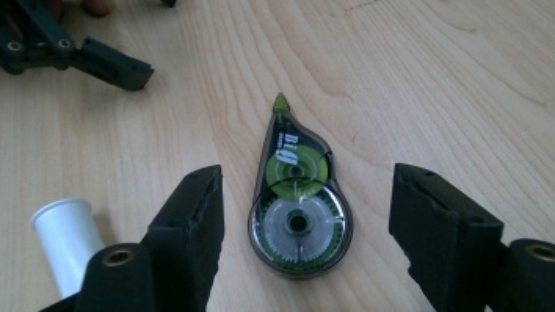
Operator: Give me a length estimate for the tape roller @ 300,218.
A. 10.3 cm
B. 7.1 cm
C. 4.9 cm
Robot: B
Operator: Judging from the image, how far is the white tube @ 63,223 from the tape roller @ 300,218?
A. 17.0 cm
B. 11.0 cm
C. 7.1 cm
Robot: B
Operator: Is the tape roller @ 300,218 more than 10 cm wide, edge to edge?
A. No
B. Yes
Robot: A
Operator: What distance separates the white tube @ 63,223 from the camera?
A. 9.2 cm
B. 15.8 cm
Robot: B
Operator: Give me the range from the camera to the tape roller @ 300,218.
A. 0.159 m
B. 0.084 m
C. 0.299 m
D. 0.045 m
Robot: A
